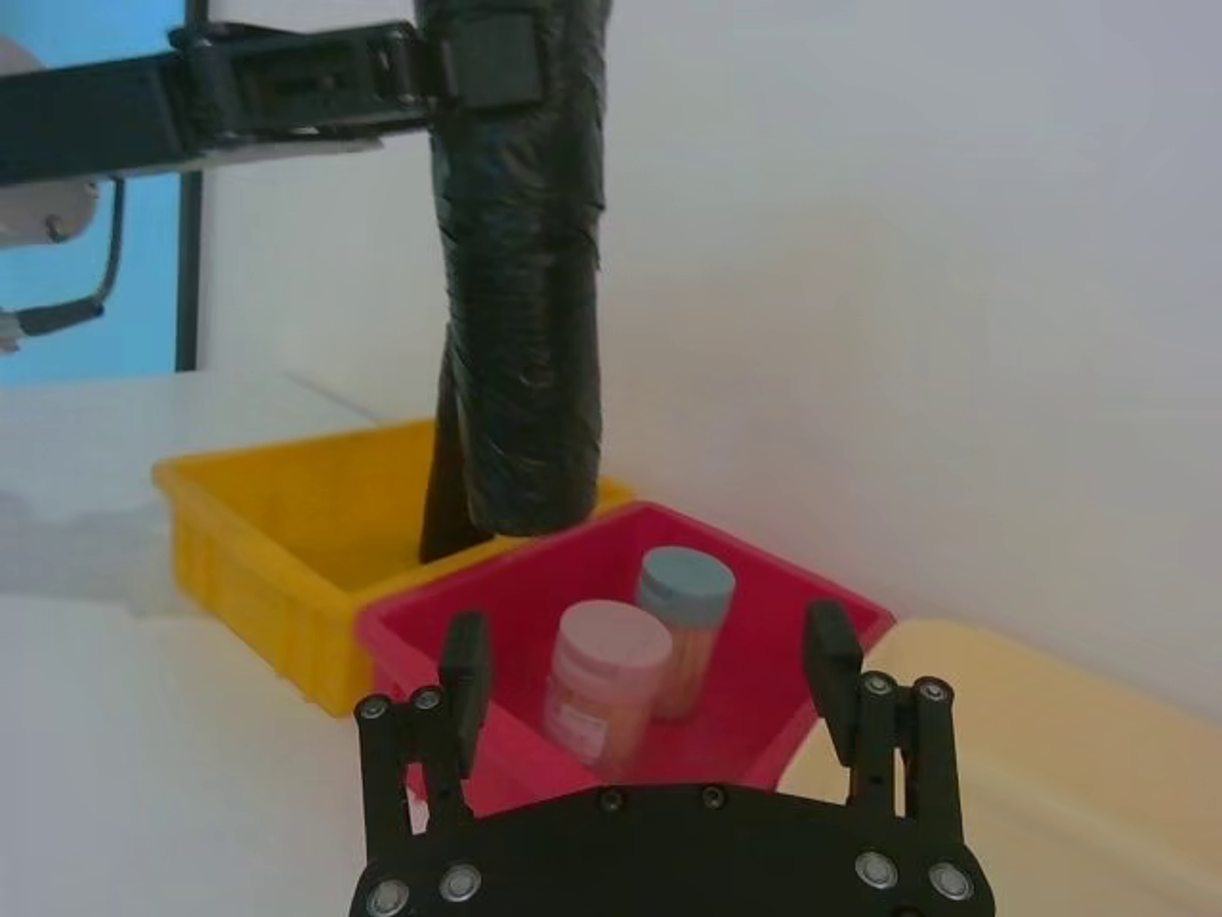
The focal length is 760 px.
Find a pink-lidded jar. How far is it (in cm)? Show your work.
Pixel: (613, 648)
Edge pixels: (552, 670), (652, 703)
Apparent span = √((652 − 552)² + (703 − 670)²) = 105 px
Physical span ≈ 4.4 cm
Depth = focal length × physical span / apparent span = 760 × 4.4 / 105 = 31.8 cm
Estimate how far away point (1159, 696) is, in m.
0.41
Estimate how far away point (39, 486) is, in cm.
50.3
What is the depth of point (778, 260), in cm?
49.4
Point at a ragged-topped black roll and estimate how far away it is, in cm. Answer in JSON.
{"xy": [516, 172], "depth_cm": 18.6}
